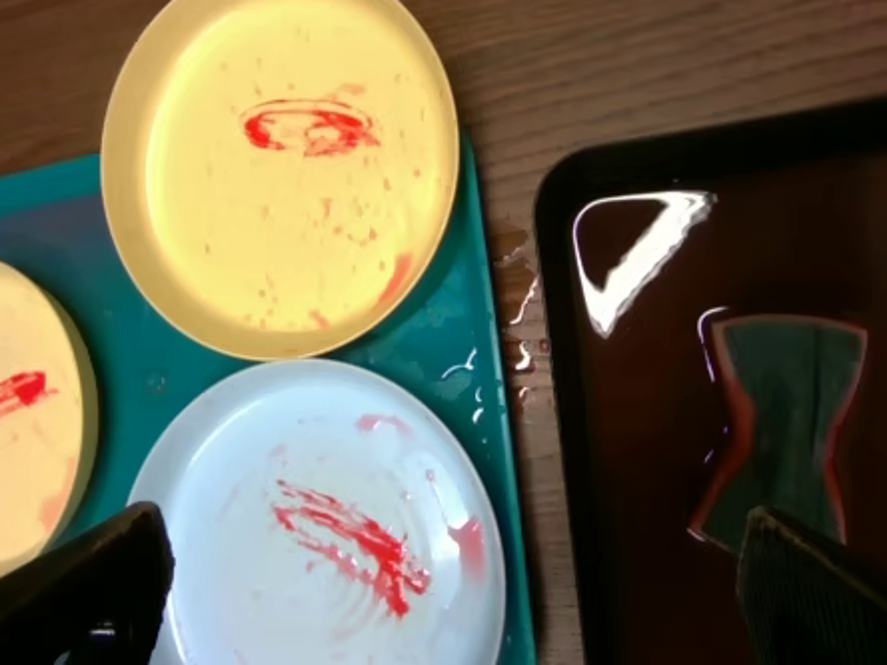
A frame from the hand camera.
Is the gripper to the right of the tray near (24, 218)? Yes.
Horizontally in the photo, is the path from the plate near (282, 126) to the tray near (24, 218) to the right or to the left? left
